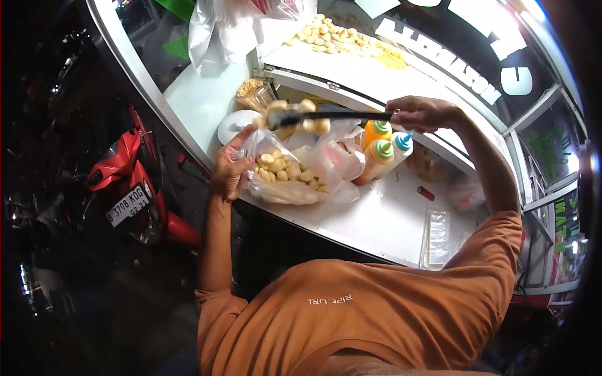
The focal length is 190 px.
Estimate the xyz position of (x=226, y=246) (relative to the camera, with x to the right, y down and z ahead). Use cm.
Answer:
(-14.5, 11.2, 35.4)

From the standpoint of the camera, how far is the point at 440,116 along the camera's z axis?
227mm

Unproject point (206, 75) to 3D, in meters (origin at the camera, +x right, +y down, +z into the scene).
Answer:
(-0.184, -0.228, 0.300)

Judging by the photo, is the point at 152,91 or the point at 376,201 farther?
the point at 376,201

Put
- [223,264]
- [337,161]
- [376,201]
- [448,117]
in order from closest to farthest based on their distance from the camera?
[448,117] < [223,264] < [337,161] < [376,201]

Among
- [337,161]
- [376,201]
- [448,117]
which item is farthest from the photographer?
[376,201]

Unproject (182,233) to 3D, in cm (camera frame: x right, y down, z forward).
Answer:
(-75.0, 28.1, 105.8)

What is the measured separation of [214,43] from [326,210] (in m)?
0.484

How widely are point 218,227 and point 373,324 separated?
29.7 cm

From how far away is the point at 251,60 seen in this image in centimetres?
41.2

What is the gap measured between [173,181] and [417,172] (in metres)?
1.707

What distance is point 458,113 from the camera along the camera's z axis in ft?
0.678

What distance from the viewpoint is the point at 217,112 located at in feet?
1.376

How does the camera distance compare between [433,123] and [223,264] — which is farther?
[223,264]

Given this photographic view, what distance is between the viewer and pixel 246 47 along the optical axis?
1.071ft

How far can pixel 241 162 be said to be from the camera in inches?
12.19

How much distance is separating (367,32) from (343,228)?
87.0 cm

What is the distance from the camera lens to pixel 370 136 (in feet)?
1.403

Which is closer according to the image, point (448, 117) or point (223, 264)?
point (448, 117)

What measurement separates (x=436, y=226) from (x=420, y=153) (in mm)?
258

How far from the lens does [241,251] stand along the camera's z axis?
1619mm

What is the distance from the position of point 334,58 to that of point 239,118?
1.221 feet

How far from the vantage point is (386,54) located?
23.55 inches
